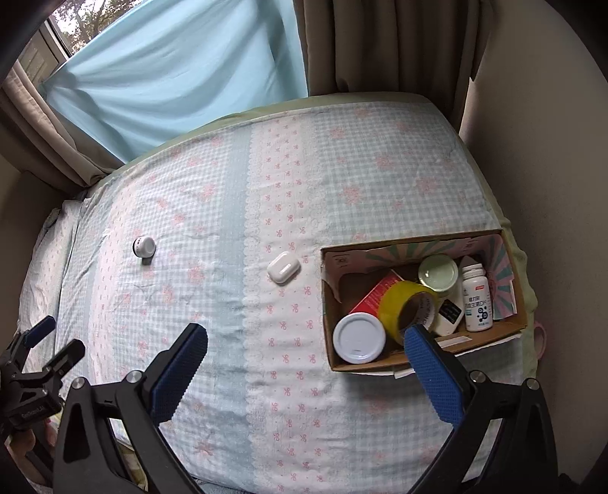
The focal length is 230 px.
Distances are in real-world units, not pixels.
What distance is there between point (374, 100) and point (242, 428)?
0.858 metres

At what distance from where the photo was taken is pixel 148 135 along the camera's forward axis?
0.808m

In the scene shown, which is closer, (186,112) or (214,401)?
(214,401)

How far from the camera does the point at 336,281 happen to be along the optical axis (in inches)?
14.71

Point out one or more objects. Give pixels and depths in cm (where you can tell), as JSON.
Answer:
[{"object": "red box", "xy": [370, 297], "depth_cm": 33.5}, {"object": "wall", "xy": [551, 152]}, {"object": "cardboard box", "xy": [521, 310]}, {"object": "white earbud case", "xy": [283, 266], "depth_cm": 41.1}, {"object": "bed", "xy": [266, 190], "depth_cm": 48.7}, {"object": "white-lidded jar", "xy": [358, 336], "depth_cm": 27.3}]

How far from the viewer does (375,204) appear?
0.425 m

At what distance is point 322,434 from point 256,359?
17.6 cm

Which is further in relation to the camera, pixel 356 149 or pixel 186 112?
pixel 186 112

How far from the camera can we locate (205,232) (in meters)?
0.485

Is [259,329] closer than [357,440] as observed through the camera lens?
No

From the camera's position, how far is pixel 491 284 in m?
0.309

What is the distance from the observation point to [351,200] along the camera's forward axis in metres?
0.438

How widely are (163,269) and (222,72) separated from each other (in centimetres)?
75.6

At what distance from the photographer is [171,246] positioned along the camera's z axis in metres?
0.497

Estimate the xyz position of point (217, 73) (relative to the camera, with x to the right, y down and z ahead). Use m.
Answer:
(-0.335, -0.713, 0.634)

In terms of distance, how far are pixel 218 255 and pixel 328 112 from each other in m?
0.467

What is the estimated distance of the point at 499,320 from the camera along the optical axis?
0.277m

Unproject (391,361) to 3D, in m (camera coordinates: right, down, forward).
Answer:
(0.107, 0.125, 0.252)
